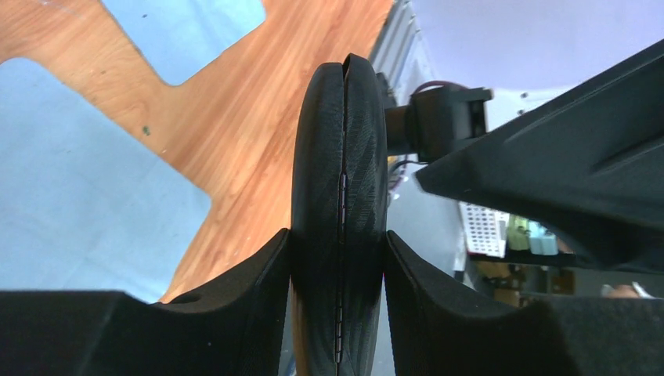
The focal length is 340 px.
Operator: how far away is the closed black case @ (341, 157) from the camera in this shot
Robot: about 4.7 in
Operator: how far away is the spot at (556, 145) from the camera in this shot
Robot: about 3.7 in
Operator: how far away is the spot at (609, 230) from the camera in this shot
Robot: about 7.1 in
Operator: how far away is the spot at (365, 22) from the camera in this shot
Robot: about 18.5 in
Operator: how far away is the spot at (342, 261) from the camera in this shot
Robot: about 4.6 in
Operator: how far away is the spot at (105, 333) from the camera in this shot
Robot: about 1.2 in
